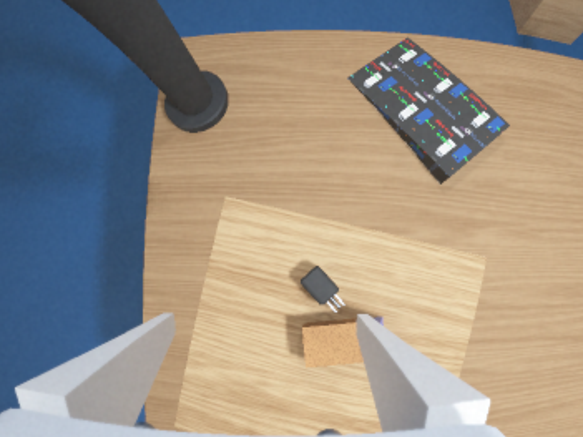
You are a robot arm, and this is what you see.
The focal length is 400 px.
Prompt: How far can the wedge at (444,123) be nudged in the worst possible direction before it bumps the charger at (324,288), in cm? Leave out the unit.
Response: 19.0

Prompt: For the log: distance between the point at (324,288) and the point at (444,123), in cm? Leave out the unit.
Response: 26.0

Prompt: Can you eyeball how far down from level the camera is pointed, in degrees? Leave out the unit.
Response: 81

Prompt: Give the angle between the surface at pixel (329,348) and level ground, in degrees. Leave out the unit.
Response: 0

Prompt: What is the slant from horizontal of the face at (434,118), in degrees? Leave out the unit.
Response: 12

